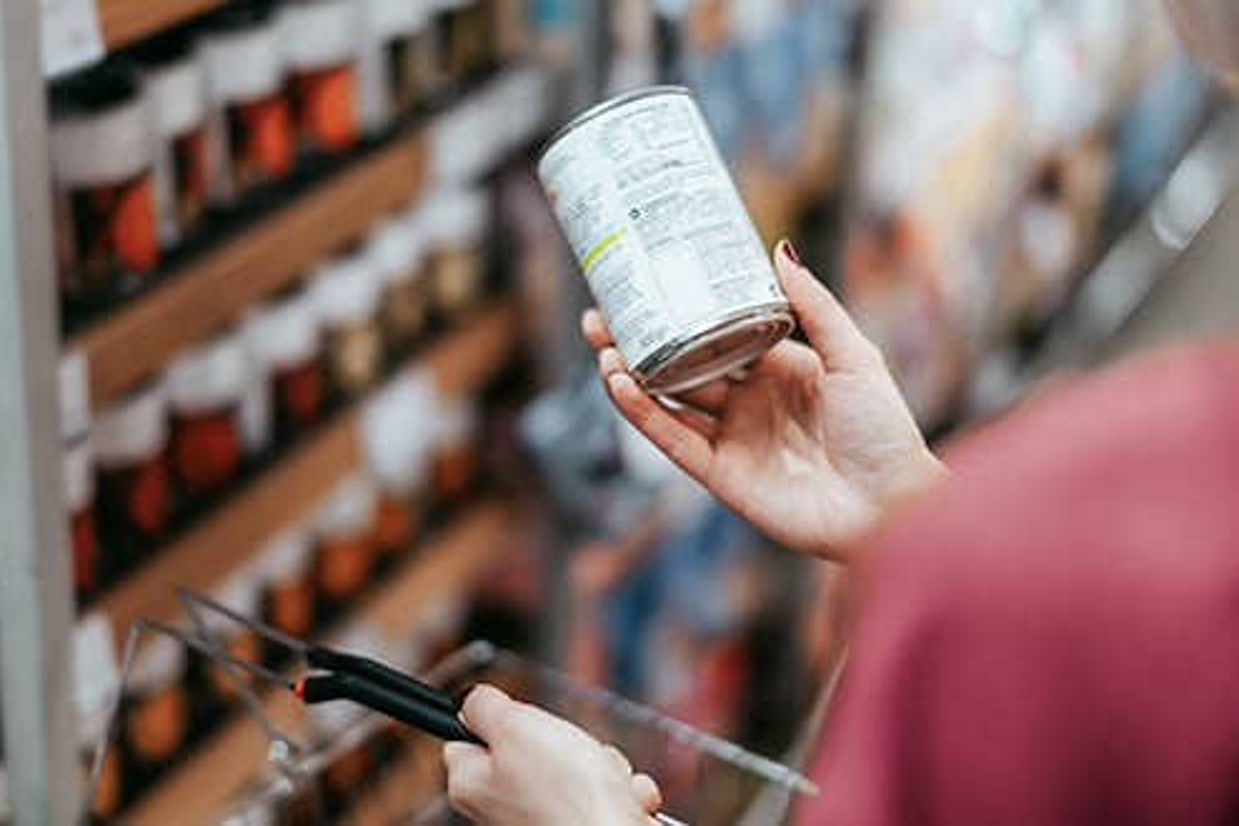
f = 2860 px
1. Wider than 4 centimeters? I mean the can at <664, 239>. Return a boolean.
True
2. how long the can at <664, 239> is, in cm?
Approximately 11.1 centimeters.
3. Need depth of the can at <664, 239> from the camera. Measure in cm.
The camera is 105.9 centimeters from the can at <664, 239>.
